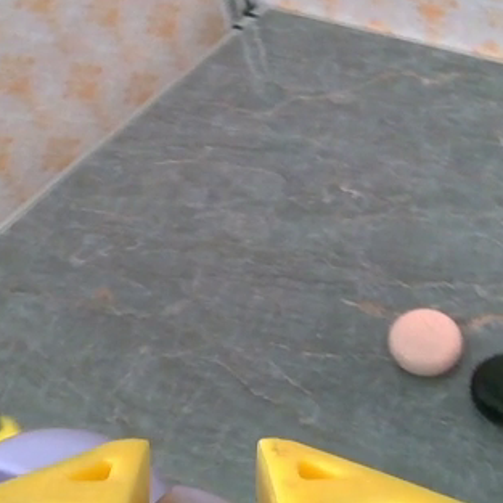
In which direction, right or left, would the pink disc travel across the frame if it were brought toward the middle?
left
Would cropping away the left half of the photo leave the pink disc in it?
yes
